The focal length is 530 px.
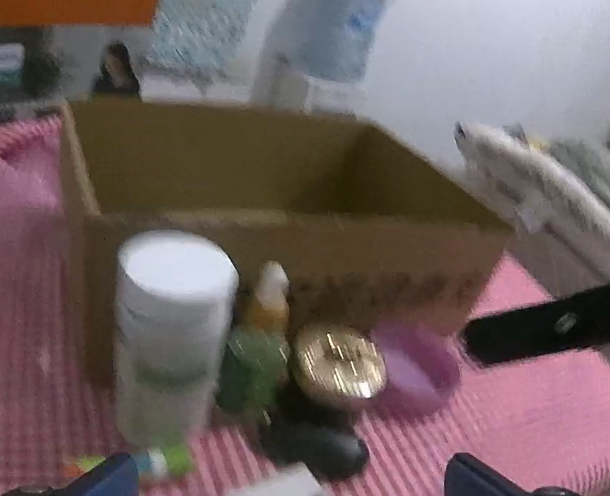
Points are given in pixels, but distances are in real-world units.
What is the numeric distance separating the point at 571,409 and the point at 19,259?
475mm

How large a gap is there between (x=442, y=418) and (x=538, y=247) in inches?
24.49

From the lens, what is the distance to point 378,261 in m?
0.339

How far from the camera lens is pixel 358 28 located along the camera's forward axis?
6.071 feet

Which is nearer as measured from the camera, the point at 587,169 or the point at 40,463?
the point at 40,463

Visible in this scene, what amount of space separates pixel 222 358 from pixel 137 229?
0.087m

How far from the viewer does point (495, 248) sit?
38.8cm

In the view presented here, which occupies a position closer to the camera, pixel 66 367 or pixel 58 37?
pixel 66 367

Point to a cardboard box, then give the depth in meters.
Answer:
(287, 249), 0.300 meters

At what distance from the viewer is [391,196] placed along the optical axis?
0.523 meters

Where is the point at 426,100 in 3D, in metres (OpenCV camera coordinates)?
(0.556, -0.696, 2.357)

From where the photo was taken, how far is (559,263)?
0.827m

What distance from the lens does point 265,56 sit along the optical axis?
202.8 cm

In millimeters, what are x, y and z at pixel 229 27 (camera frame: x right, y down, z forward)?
(-277, -853, 1895)

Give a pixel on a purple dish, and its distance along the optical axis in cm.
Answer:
[418,359], 39.1 cm

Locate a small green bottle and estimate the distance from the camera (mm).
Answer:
[256, 359], 279 mm

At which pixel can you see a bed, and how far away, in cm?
(601, 212), 76.1 cm

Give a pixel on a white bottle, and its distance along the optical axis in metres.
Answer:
[173,327], 0.223 metres

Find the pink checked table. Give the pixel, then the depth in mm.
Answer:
(536, 421), 374 mm

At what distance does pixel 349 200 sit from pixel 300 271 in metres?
0.280

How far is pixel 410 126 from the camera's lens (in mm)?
2402

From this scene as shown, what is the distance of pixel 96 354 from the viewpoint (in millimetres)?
280

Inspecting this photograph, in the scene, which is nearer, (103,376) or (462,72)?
(103,376)
